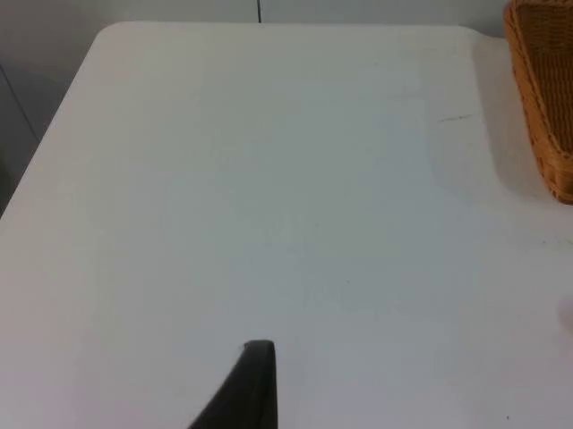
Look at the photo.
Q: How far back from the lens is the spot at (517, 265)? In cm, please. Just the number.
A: 48.9
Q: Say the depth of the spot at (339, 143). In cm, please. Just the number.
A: 60.1
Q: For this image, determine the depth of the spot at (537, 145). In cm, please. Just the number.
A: 54.2
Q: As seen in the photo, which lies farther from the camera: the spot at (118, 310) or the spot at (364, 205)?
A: spot at (364, 205)
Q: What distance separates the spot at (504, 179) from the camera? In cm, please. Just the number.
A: 55.9
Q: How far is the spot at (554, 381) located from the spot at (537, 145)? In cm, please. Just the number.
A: 23.6
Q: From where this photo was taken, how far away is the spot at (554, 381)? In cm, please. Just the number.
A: 41.9
